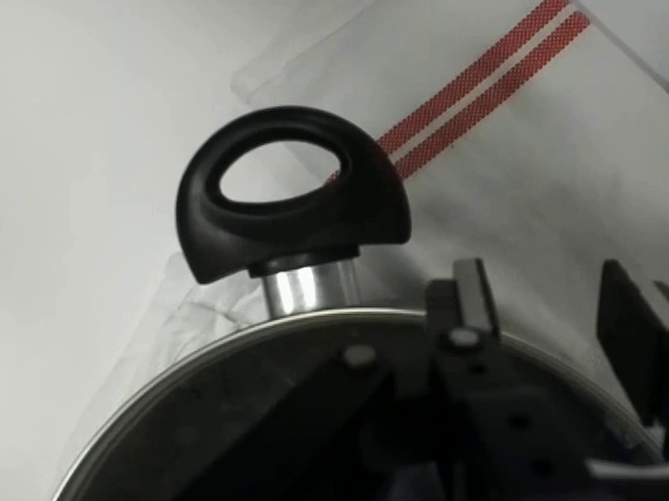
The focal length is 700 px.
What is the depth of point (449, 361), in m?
0.122
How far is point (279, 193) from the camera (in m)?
0.358
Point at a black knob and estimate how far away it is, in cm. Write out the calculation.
Pixel: (271, 238)
Endpoints: (176, 210), (392, 166)
Span in the image = sqrt((392 - 176)^2 + (210 - 166)^2) = 220 px
True span ≈ 7.7 cm
Distance from the camera = focal length * true span / span in the image = 700 * 7.7 / 220 = 24.5 cm
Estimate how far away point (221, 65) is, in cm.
36.5
